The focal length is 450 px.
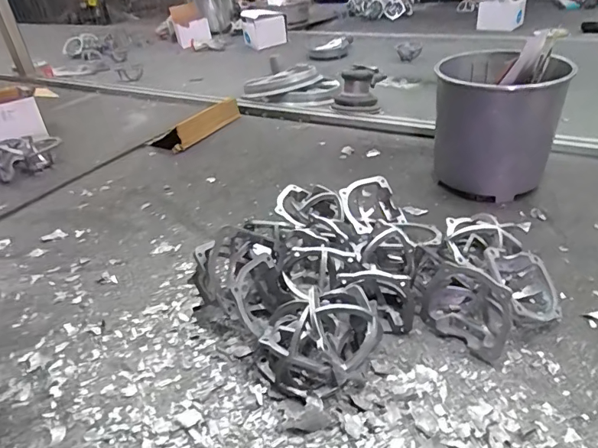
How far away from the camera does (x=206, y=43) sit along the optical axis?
185.4 centimetres

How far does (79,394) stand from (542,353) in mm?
454

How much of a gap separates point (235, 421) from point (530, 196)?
54.5 centimetres

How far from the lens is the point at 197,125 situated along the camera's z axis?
0.974 meters

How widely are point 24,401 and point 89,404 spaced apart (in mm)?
65

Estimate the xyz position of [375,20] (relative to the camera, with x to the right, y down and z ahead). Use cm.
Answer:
(36.5, -97.7, 214.7)

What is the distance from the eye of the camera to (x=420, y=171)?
30.93 inches

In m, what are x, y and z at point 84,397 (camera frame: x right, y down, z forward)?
(-0.208, 0.169, 0.434)

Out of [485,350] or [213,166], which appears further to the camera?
[213,166]

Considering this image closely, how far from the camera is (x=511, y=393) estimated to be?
1.320ft

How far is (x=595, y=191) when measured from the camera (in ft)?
2.231

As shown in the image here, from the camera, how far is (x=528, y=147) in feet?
2.091

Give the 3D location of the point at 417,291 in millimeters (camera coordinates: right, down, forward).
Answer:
(134, 77, 508)

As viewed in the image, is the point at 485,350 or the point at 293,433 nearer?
the point at 293,433

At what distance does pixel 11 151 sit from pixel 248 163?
18.14 inches

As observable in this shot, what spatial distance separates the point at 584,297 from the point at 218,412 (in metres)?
0.411

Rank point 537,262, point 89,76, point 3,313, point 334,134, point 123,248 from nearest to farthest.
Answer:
1. point 537,262
2. point 3,313
3. point 123,248
4. point 334,134
5. point 89,76

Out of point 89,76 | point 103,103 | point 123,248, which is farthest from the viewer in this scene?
point 89,76

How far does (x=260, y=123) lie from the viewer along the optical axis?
104.2cm

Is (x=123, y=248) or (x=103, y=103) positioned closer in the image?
(x=123, y=248)

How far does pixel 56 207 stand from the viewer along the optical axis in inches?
30.68

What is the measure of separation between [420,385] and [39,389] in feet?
1.224

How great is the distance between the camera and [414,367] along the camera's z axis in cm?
43.5
